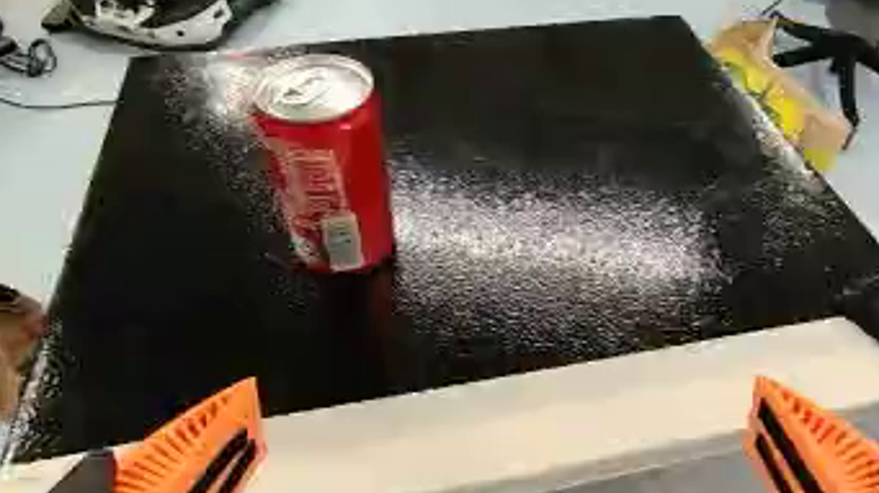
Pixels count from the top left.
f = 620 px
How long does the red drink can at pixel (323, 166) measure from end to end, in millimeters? 112 millimeters.
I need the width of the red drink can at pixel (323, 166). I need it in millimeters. 53 millimeters.
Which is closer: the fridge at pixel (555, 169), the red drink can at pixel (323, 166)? The red drink can.
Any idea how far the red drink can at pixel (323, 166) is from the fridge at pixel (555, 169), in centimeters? 17.3 centimeters.
